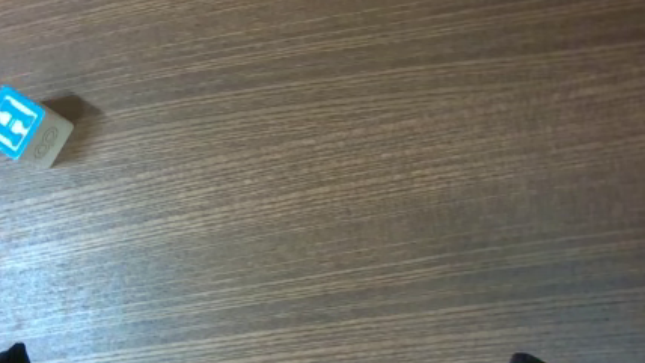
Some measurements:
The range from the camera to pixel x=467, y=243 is 25.3cm.
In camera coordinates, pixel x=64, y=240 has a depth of 25.8cm.
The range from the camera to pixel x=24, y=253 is 25.7cm.
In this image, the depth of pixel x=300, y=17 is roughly 27.1cm.
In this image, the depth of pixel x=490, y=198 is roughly 25.6cm.
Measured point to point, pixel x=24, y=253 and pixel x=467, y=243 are 24.0cm apart.
